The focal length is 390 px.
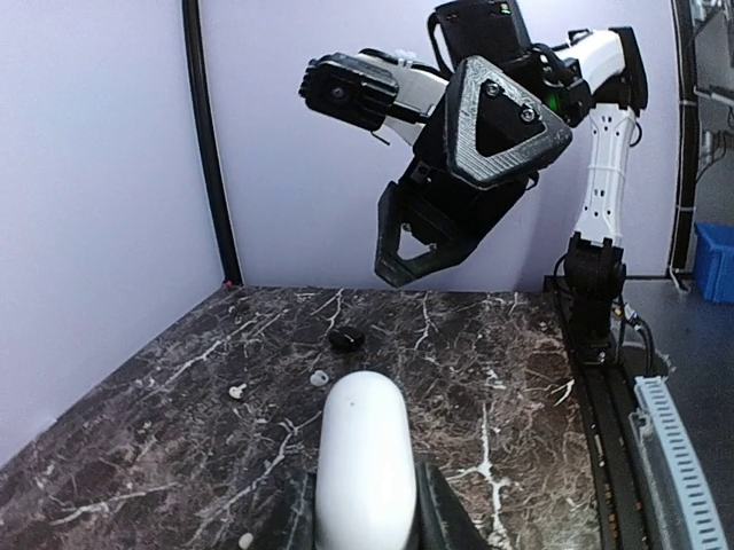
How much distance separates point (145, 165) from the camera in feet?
2.221

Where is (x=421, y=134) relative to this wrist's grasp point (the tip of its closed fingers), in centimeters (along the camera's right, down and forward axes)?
(3.4, -13.4, 11.8)

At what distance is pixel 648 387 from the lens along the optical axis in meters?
0.389

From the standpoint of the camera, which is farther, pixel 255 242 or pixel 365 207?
pixel 255 242

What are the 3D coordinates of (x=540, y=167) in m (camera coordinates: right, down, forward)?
(0.081, -0.048, 0.158)

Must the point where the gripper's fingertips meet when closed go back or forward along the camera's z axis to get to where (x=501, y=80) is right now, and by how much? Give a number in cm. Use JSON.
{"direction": "forward", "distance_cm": 7.3}

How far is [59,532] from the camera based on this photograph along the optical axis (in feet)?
0.900

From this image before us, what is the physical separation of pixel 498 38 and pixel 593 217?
32.8cm

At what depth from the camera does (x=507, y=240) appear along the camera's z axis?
0.727 meters

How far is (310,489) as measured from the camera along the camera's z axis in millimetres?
83

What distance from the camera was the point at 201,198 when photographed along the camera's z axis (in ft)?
2.794

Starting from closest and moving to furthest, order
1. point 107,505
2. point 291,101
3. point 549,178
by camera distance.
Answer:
point 107,505 → point 549,178 → point 291,101

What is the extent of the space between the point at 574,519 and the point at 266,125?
85.0cm

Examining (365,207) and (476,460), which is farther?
(365,207)

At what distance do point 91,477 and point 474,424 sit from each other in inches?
18.15

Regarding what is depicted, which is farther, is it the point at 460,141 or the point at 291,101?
the point at 291,101

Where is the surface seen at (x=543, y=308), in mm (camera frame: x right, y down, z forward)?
(317, 55, 622)

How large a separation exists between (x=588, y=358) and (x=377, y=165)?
51.8 cm

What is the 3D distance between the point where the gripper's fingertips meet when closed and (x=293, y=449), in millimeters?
349

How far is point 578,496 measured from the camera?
0.944 ft

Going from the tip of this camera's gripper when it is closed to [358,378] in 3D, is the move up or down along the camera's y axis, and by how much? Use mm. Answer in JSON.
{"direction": "up", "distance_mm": 26}

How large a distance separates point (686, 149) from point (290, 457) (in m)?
0.825

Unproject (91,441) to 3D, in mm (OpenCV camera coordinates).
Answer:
(-358, 222, 413)

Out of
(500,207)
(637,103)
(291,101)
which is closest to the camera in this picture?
(500,207)

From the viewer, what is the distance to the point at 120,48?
0.570m

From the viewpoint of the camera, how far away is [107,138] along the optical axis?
0.581m

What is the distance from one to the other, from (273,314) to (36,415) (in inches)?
18.38
